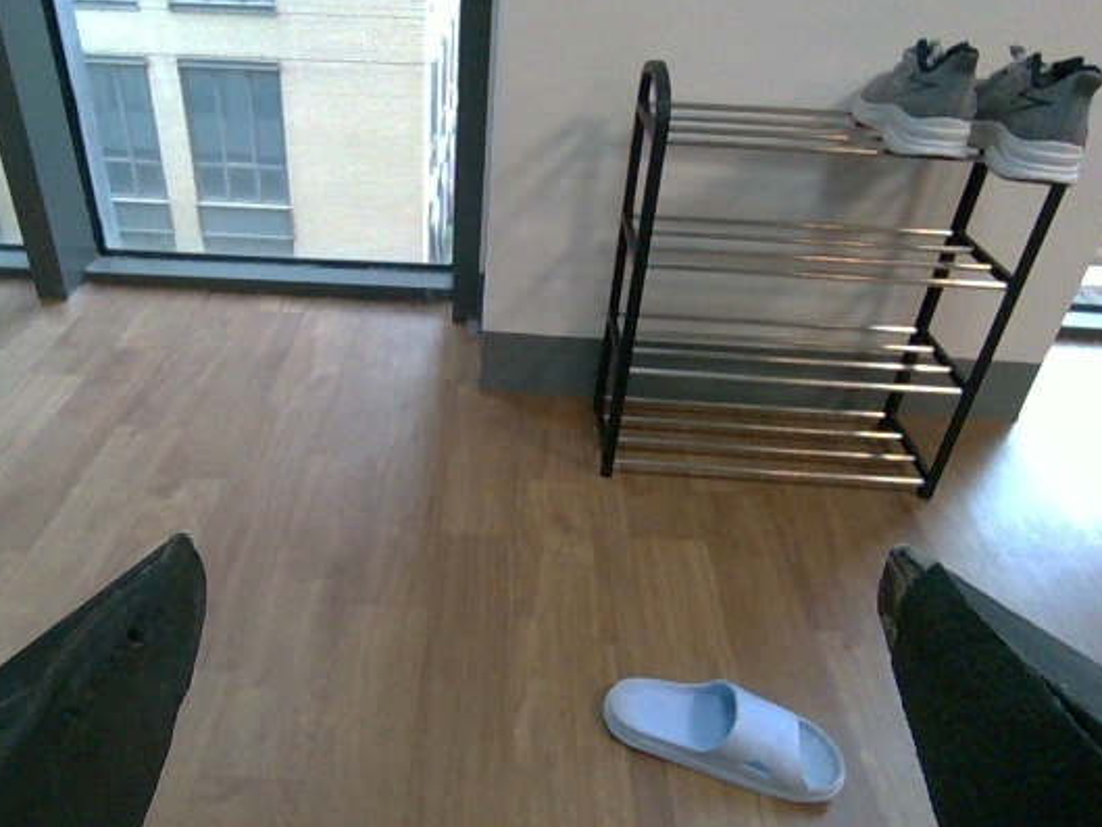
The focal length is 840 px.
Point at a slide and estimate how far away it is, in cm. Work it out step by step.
Location: (725, 738)
Edge pixels: (712, 775), (743, 688)
Span in pixels = √((743 − 712)² + (775 − 688)²) = 92 px
Real span ≈ 8.1 cm
Distance from the camera = focal length × real span / span in pixels = 840 × 8.1 / 92 = 74.0 cm
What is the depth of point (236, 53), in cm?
157.6
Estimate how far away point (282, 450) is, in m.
1.178
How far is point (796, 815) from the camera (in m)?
0.746
